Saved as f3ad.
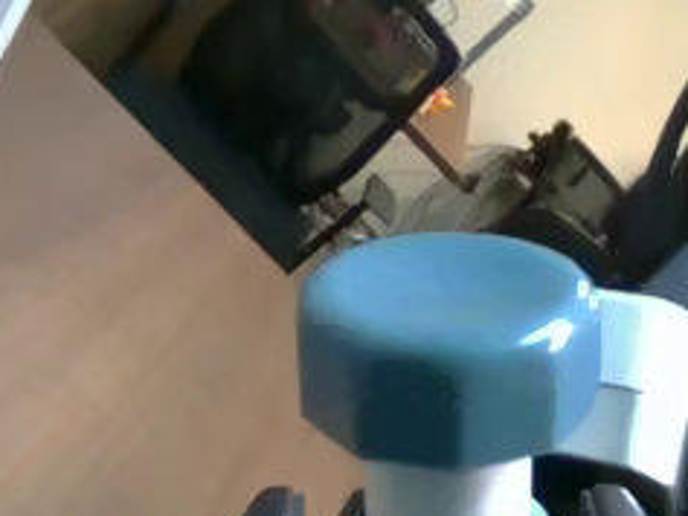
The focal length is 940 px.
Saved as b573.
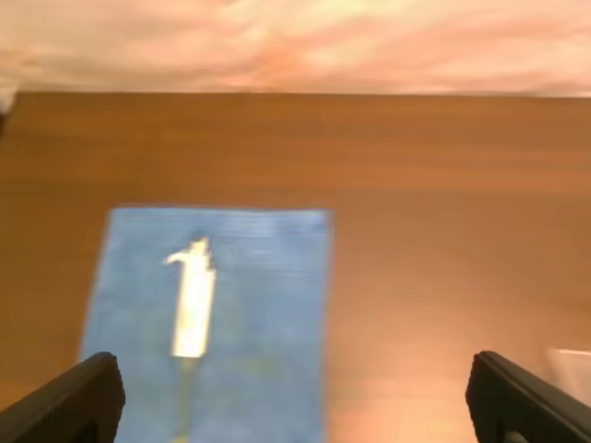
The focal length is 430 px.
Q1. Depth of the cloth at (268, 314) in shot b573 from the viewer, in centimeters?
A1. 51.2 cm from the camera.

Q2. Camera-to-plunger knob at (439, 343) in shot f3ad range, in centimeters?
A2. Roughly 5.7 cm from the viewpoint.

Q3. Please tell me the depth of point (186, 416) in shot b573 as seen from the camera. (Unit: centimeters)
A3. Somewhere near 47.8 cm.

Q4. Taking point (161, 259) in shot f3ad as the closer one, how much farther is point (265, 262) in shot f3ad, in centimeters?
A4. Just about 16.2 cm.

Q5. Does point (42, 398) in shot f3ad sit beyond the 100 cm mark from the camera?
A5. No

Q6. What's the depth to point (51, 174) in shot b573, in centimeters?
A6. Looks like 58.3 cm.

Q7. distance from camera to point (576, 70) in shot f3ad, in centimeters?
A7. The camera is 371.9 cm from point (576, 70) in shot f3ad.

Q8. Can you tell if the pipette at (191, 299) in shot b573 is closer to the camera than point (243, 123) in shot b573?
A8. Yes

